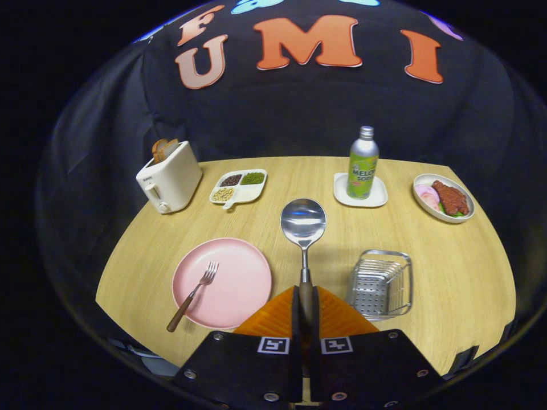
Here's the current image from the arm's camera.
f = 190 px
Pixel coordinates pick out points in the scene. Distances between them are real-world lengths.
spatial distance the spot at 453,201 to the spot at 380,278 ... 32 cm
measured distance the spot at 447,211 to the spot at 357,204 ... 24 cm
depth excess of the spot at 360,77 over the spot at 380,278 ... 16 cm
camera depth of the spot at 357,204 ... 41 cm
measured depth of the spot at 361,318 ... 8 cm
the spot at 453,201 camera range ... 31 cm
real distance the spot at 354,233 to the spot at 360,77 ... 55 cm
